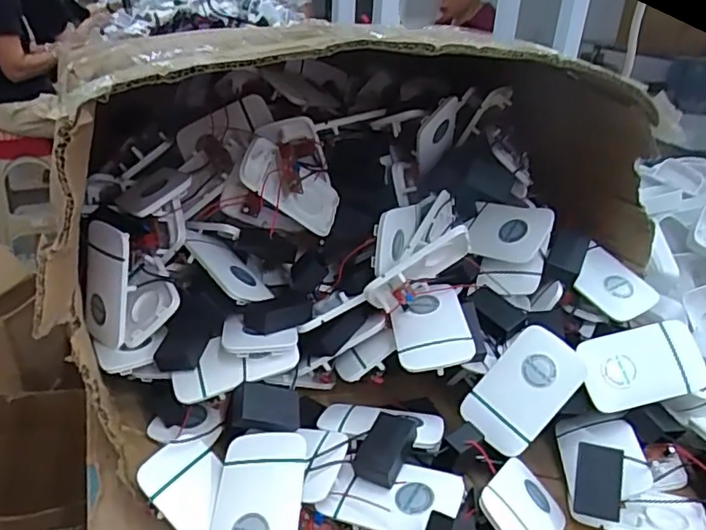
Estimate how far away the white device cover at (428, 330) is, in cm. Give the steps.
Endpoints: (416, 295), (442, 371)
Physical span ≈ 6.4 cm
Span in the image = √((442 − 416)² + (371 − 295)²) = 80 px
Focal length ≈ 580 px
Depth = focal length × physical span / span in the image = 580 × 6.4 / 80 = 46.4 cm
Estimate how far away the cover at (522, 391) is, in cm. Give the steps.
Endpoints: (566, 343), (483, 439)
Physical span ≈ 10.0 cm
Span in the image = √((566 − 483)² + (439 − 343)²) = 127 px
Depth = focal length × physical span / span in the image = 580 × 10.0 / 127 = 45.7 cm
